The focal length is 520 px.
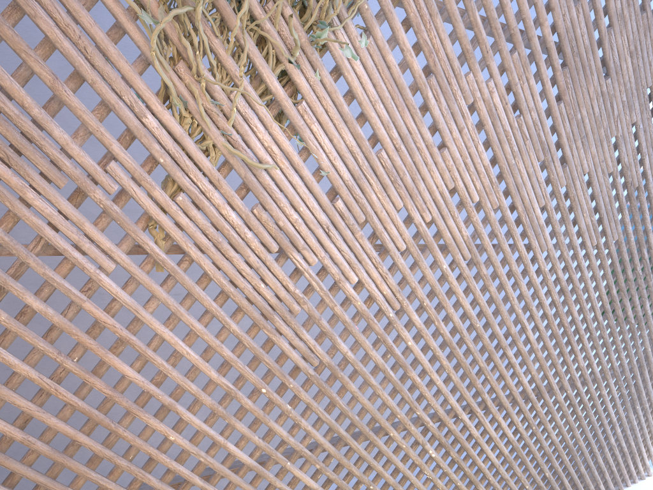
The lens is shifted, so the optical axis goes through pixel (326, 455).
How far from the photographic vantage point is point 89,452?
2988mm

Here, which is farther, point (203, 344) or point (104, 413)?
point (203, 344)

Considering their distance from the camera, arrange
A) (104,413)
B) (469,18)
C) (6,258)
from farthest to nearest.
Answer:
(6,258) > (469,18) > (104,413)

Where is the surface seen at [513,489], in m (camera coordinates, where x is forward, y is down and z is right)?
(3.02, 0.19, 1.07)

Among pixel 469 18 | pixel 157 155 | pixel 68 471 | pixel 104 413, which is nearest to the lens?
pixel 157 155

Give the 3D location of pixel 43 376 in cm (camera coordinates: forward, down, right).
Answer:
(141, -22, -76)

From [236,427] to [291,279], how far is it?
55cm

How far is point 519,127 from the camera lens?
6.93 feet

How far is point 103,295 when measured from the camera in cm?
274

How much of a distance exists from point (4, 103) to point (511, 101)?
3422mm

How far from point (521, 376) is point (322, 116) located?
1.60 m

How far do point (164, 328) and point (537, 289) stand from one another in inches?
72.3

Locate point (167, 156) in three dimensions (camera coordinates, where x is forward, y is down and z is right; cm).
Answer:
(141, -80, -43)

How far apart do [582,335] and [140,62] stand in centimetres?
247

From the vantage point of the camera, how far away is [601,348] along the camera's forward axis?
3.18 metres

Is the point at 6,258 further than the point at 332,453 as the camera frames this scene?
Yes

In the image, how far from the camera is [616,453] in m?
3.66

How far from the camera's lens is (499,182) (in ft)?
7.28

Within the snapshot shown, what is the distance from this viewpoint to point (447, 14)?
1812 mm

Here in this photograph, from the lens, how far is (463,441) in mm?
2584

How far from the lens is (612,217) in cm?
267

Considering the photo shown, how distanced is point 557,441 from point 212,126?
2509mm

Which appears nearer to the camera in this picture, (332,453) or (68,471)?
(332,453)
